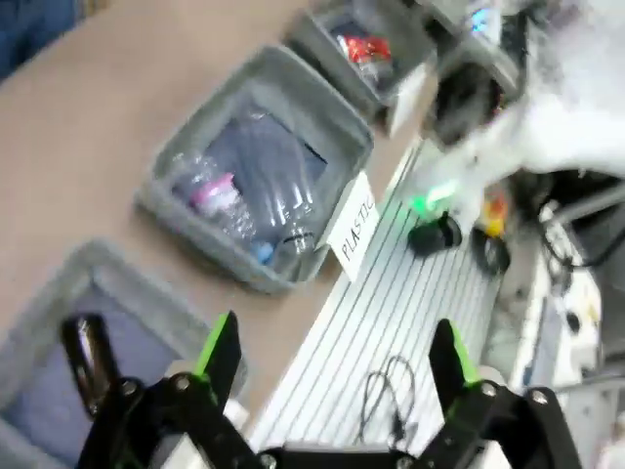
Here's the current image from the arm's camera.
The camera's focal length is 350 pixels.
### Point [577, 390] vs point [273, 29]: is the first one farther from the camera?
Yes.

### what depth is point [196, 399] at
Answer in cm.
9.2cm.

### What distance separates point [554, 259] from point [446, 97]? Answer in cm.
141.6cm.

